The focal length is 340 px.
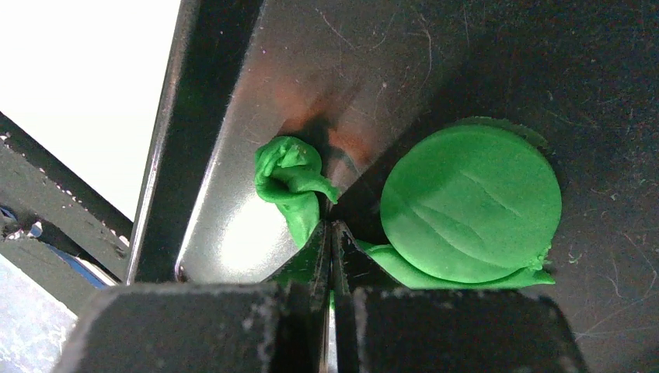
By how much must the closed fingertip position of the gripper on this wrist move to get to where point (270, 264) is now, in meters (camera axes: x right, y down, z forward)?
(-0.032, 0.023, 0.028)

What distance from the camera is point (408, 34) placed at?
0.109 meters

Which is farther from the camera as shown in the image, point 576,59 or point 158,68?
point 158,68

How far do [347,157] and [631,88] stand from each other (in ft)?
0.300

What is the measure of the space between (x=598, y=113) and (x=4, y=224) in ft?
1.131

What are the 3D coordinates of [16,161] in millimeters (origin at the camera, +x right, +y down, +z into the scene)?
(-199, -16, 209)

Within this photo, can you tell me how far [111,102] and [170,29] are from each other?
0.056 metres

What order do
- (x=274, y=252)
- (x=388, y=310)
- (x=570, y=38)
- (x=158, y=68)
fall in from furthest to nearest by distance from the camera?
(x=274, y=252) > (x=158, y=68) > (x=570, y=38) > (x=388, y=310)

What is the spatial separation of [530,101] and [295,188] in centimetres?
8.6

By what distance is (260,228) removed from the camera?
0.552ft

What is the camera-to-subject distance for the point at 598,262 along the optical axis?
12.1 cm

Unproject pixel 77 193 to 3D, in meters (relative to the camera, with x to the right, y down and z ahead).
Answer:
(-0.158, 0.004, 0.205)

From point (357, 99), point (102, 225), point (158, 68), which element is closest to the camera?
point (357, 99)

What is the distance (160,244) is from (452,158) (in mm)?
152

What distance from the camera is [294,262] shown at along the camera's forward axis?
96 mm

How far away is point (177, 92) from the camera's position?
4.73 inches

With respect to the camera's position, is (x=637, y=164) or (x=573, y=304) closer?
(x=637, y=164)

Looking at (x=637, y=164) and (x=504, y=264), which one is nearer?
(x=637, y=164)

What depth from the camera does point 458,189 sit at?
0.121 metres

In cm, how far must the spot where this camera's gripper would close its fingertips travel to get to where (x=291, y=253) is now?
3.2

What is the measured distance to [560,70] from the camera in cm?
10.0

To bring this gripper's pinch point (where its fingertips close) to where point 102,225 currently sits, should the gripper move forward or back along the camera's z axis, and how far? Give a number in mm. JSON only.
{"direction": "forward", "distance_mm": 58}

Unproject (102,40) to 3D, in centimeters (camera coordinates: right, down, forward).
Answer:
(-10.4, -6.7, 15.0)

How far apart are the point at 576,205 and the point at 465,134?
0.154ft

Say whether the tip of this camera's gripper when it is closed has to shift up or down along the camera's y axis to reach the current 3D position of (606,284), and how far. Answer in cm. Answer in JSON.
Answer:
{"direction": "down", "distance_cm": 1.8}

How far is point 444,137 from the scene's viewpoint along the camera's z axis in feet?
0.378

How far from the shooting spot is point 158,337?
32mm
